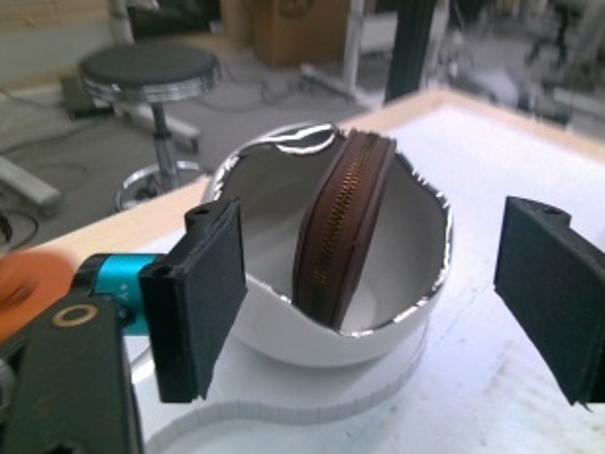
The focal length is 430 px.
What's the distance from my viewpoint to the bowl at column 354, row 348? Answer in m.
Looks like 0.191 m.

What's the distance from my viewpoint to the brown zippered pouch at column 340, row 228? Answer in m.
Looks like 0.179 m.

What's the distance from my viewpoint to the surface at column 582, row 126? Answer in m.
Looks like 2.183 m.

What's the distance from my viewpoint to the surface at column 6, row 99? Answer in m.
Looks like 1.901 m.

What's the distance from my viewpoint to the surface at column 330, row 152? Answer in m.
Looks like 0.227 m.

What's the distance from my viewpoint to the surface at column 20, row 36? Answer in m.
Looks like 1.373 m.

